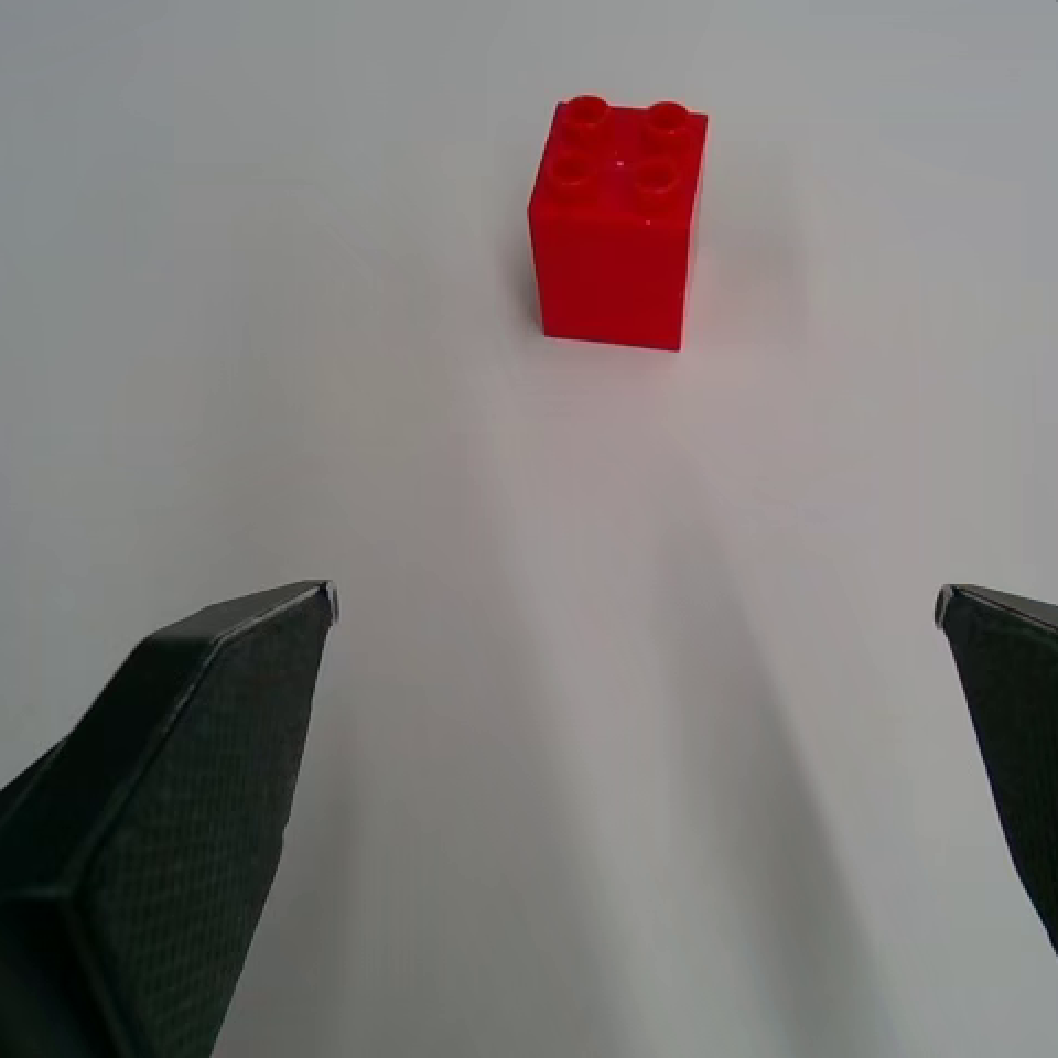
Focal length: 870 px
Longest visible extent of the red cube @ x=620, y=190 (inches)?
About 2 in.
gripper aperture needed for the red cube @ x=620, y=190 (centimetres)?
About 3 cm.
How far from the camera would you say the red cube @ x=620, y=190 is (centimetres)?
About 16 cm.
